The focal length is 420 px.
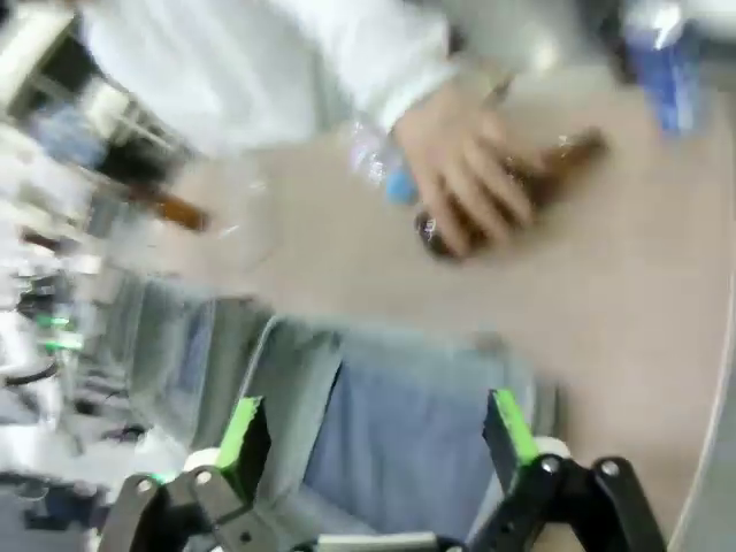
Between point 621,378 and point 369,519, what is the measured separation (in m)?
0.26

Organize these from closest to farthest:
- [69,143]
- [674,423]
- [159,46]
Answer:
[674,423] < [159,46] < [69,143]

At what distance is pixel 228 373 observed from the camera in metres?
0.49

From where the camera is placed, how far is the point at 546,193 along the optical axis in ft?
1.20

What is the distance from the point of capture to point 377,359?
0.42m

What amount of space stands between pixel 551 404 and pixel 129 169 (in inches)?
181.64

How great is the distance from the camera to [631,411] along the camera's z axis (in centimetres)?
25.1

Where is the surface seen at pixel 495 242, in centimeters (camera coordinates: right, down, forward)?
(12.3, -4.1, 38.5)

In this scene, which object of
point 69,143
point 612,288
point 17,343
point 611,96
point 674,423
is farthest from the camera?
point 69,143

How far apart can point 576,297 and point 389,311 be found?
0.647 ft

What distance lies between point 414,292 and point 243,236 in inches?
16.21

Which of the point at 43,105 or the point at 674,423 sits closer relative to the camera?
the point at 674,423

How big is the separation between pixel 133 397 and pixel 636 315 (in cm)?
71.3

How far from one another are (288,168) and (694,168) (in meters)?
0.62

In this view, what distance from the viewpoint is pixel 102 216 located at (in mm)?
2001

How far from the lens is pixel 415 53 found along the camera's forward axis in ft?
1.20

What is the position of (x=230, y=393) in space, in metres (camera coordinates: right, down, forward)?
(-0.171, 0.137, 0.488)

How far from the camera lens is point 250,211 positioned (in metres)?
0.74

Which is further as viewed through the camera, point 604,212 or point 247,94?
point 247,94

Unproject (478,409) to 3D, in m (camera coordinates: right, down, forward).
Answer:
(0.094, 0.106, 0.329)

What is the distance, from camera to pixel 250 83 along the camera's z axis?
692 mm

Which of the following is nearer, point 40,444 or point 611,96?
point 611,96

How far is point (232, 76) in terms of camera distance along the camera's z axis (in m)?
0.68
